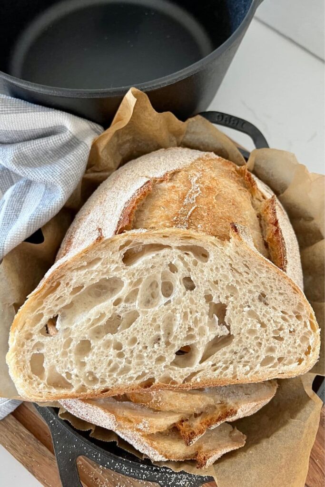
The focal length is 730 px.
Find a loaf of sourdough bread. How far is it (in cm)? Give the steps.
Position in the image: (167, 287)
Edges: (9, 350), (294, 236)
Span in pixels = √((294 − 9)² + (350 − 236)²) = 307 px
Actual span ≈ 20.8 cm
Depth = focal length × actual span / span in pixels = 730 × 20.8 / 307 = 49.5 cm
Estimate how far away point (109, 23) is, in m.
0.66
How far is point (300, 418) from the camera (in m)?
0.52
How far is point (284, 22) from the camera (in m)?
0.72
